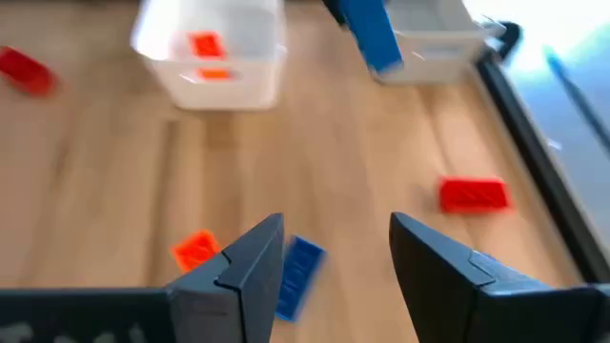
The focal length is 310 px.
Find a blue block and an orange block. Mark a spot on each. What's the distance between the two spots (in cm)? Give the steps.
Blue block: pixel (306, 253), depth ~ 26.8 cm
Orange block: pixel (197, 249), depth ~ 26.3 cm
Gap in the image plane ~ 9.3 cm
Depth gap = 26.8 - 26.3 = 0.5 cm
Distance = sqrt(gap in the image plane**2 + depth gap**2) = sqrt(9.3**2 + 0.5**2) = 9.3 cm
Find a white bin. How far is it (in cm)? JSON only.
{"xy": [246, 23], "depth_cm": 43.8}
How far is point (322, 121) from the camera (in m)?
0.366
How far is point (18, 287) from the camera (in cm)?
25.7
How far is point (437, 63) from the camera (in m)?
0.366
